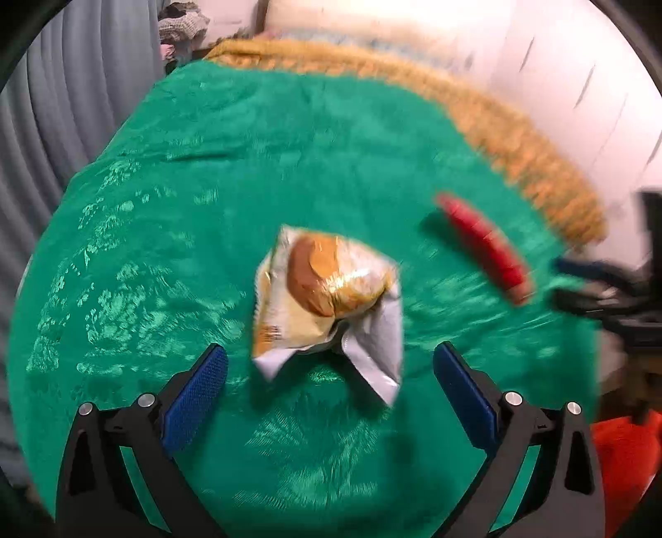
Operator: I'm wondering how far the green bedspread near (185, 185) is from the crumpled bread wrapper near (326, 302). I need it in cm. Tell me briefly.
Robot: My estimate is 18.8 cm.
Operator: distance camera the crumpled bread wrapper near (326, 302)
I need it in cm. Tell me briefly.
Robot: 10.7 cm from the camera.
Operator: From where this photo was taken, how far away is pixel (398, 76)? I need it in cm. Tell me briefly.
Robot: 72.8 cm or so.
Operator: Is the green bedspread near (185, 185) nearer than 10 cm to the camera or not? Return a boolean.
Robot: False
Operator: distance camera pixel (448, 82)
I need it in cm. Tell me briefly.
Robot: Its depth is about 92.2 cm.
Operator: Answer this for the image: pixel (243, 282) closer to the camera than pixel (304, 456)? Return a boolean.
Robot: False
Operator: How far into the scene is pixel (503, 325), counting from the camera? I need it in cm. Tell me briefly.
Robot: Around 17.0 cm.
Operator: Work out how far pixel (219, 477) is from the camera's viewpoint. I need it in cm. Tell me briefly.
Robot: Approximately 8.9 cm.
